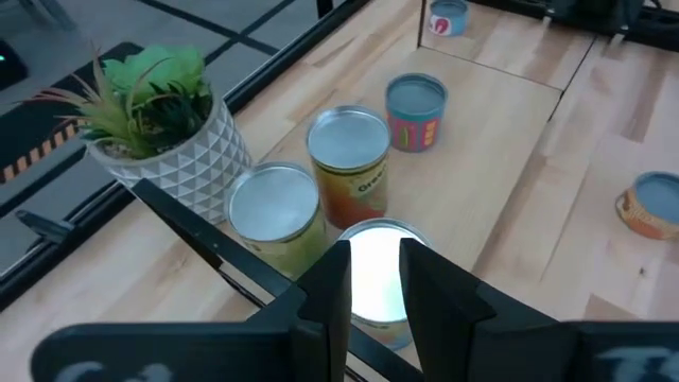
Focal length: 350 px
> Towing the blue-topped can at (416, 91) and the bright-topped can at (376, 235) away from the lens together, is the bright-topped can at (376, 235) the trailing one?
yes
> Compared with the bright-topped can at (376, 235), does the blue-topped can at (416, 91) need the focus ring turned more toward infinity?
yes
